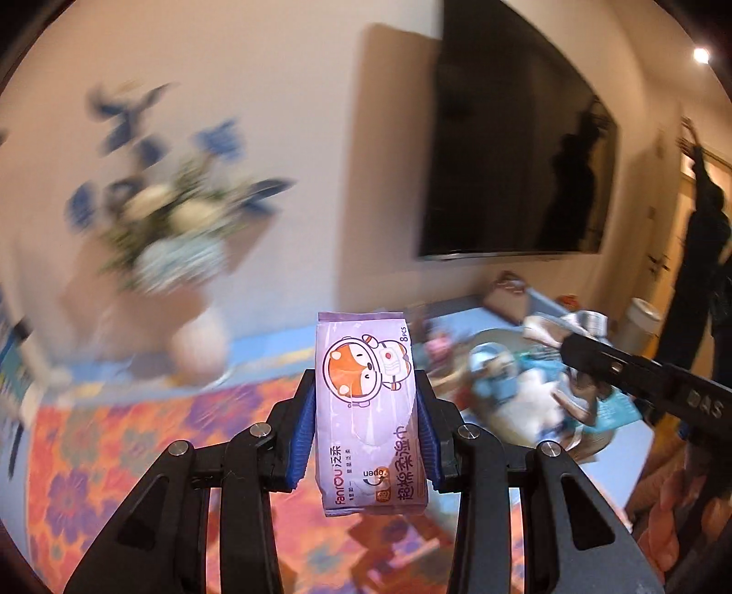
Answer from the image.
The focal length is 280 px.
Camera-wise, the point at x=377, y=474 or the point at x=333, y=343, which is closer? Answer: the point at x=377, y=474
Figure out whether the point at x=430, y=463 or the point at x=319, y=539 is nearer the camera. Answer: the point at x=430, y=463
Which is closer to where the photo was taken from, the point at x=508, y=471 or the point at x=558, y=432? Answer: the point at x=508, y=471
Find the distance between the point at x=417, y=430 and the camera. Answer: 95 mm
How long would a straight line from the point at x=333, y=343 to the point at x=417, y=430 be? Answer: 47 mm
